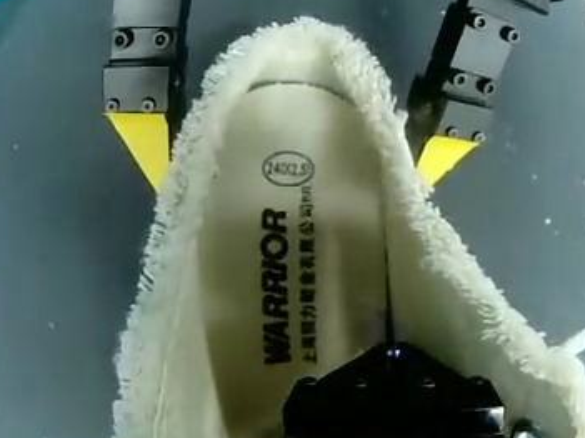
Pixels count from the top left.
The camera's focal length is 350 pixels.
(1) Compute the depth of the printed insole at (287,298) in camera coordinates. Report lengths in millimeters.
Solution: 109
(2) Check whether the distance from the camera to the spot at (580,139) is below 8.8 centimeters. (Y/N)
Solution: N
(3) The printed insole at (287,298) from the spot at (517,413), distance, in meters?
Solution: 0.074
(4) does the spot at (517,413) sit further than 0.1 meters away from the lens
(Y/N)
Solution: N
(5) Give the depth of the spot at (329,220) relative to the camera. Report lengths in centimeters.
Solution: 11.3
